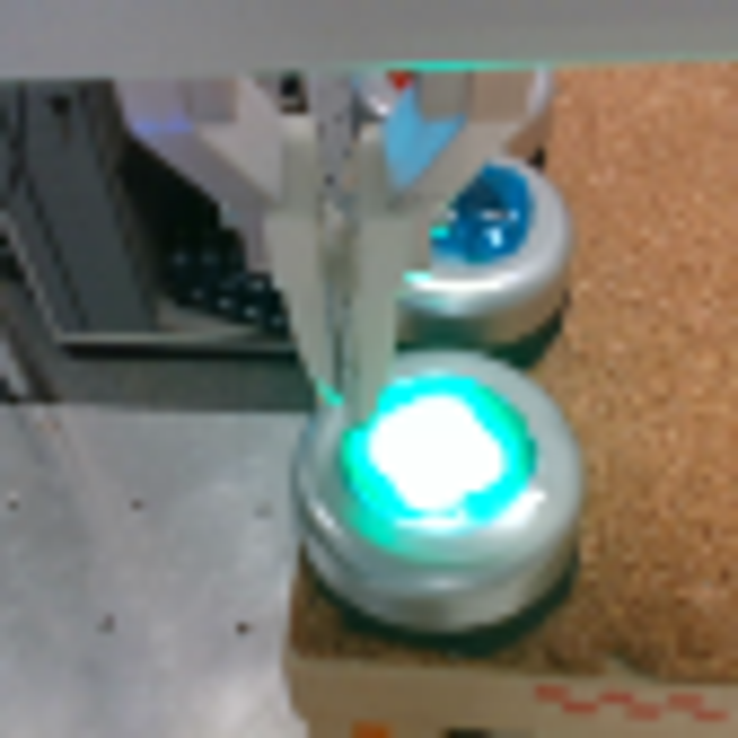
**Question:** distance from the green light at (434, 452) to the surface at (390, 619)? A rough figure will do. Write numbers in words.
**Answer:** four centimetres

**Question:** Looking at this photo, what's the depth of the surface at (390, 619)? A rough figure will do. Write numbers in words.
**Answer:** twenty-one centimetres

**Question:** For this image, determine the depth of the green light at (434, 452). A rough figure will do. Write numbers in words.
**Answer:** twenty-one centimetres

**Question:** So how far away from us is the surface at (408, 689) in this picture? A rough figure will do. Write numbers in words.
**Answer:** twenty-three centimetres

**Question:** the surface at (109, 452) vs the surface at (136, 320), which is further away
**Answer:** the surface at (136, 320)

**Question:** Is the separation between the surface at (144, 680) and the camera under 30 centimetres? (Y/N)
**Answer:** N

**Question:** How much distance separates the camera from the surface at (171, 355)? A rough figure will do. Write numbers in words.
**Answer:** one hundred eighty-eight centimetres

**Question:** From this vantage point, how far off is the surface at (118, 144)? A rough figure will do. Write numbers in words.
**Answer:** one hundred sixty-two centimetres

